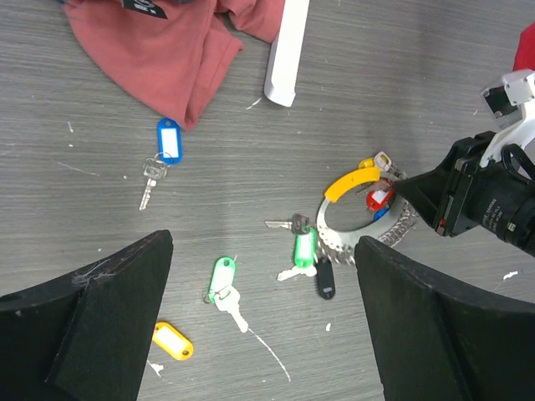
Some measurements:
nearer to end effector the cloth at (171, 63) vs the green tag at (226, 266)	The green tag
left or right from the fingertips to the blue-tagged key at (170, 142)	Left
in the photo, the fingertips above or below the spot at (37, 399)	Above
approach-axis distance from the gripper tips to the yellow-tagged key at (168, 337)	0.015 meters
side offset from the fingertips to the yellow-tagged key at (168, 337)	Left: 0.094 meters
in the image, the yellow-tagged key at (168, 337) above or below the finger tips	Below
